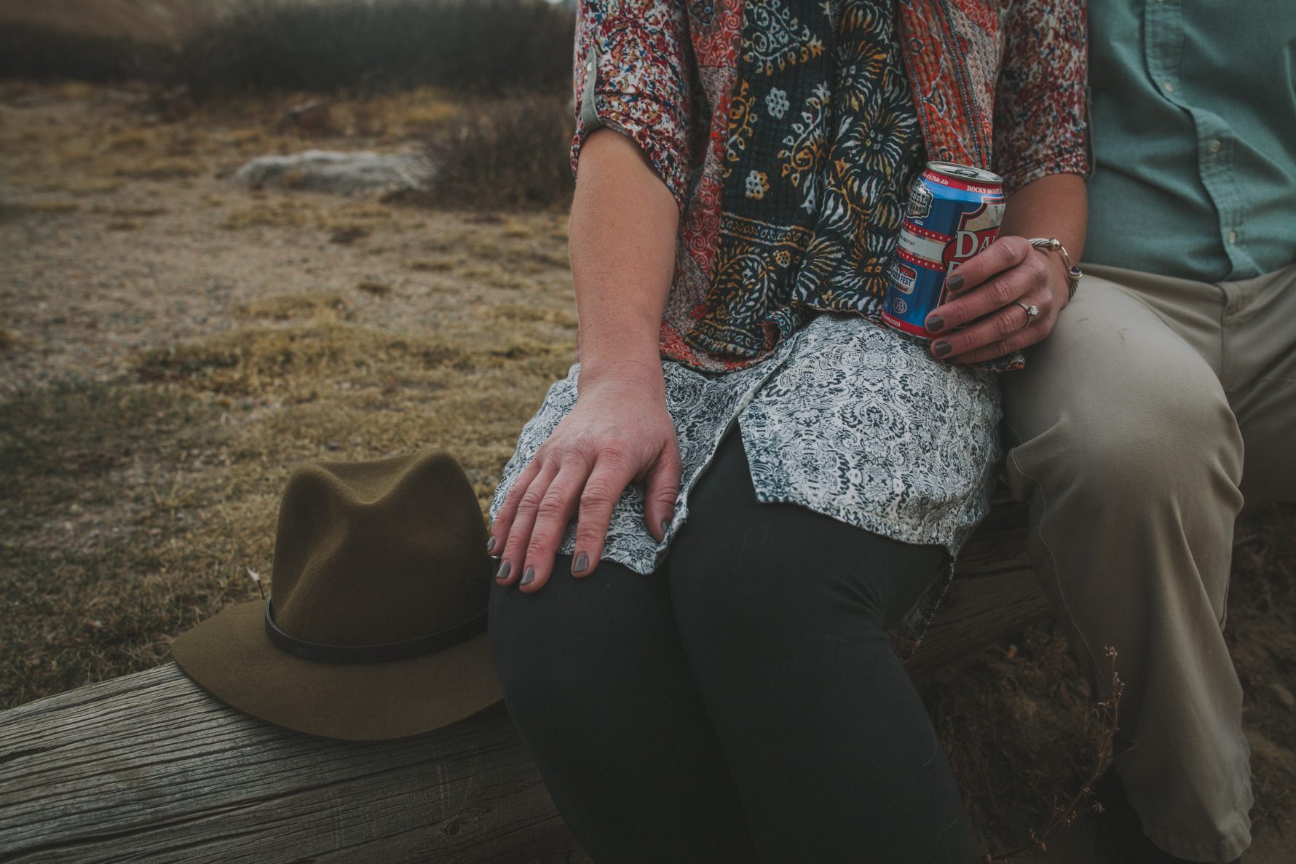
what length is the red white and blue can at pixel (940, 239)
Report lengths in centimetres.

11.8

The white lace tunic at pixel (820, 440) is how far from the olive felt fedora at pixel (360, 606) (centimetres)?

33.4

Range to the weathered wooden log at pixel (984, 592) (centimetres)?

85.7

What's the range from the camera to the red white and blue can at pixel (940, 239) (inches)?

24.5

